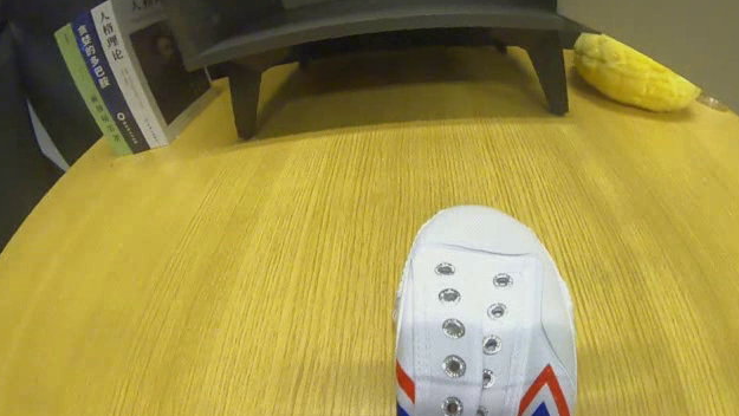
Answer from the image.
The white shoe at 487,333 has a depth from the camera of 0.120 meters.
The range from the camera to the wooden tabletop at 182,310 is 0.238 meters.
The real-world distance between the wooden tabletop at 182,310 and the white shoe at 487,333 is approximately 0.210 meters.
